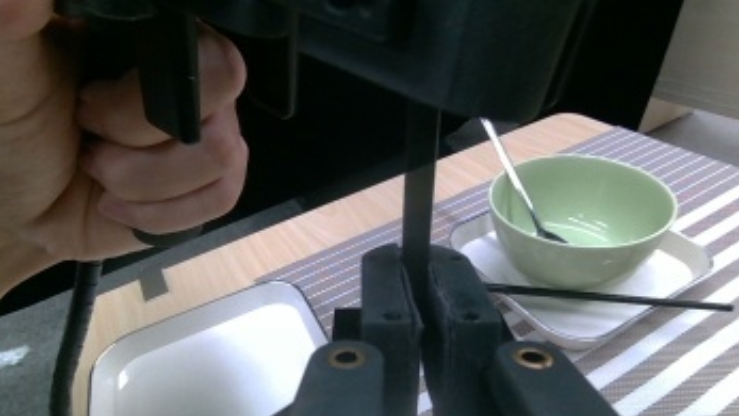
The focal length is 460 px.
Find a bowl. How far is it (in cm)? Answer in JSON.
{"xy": [608, 208], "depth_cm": 35.7}
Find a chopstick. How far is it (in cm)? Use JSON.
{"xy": [501, 289], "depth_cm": 32.5}
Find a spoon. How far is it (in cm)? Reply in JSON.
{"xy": [516, 184], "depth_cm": 35.5}
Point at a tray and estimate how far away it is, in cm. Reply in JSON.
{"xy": [211, 363], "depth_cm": 32.4}
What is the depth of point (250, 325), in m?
0.347
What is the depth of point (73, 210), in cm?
15.0
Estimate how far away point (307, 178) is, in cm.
130.8
